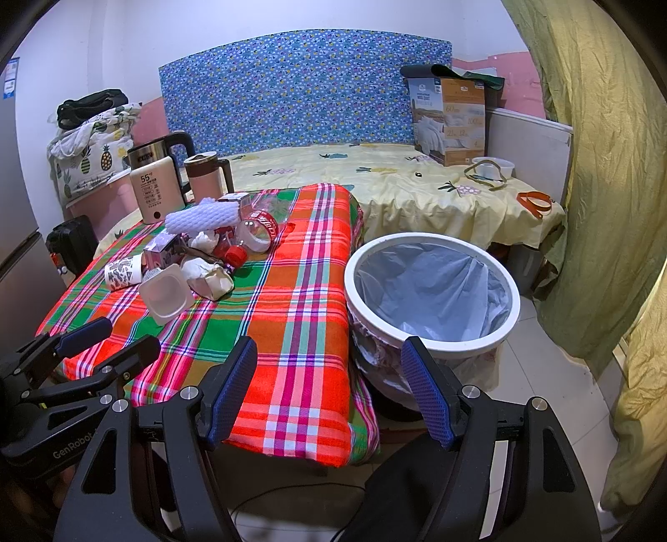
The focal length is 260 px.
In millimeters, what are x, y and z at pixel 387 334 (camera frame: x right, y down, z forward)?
(62, 57, 247)

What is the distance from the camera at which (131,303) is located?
0.307 m

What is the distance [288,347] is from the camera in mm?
248

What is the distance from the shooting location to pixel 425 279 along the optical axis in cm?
41.9

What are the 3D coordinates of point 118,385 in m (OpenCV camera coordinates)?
(-0.111, 0.058, 0.094)

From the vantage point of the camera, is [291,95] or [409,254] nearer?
[409,254]

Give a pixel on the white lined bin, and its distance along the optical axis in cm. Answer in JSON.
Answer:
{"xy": [431, 292], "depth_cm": 41.7}

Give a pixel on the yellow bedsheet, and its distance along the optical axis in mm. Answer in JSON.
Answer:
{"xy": [375, 183], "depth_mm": 863}

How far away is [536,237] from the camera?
0.716m

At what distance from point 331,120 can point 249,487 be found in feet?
5.923

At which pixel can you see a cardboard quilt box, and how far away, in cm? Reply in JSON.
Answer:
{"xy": [448, 119], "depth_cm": 102.0}

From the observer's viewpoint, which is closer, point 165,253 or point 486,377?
point 486,377

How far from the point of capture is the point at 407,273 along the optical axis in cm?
42.6

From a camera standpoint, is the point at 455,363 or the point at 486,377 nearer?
the point at 455,363

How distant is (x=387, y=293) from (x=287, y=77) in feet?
4.954

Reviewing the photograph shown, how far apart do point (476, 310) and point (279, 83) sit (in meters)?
1.606

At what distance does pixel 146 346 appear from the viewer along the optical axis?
0.129 metres

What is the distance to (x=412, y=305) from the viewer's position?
43.4 cm

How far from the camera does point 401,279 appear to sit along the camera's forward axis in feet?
1.409

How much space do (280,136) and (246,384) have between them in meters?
1.666
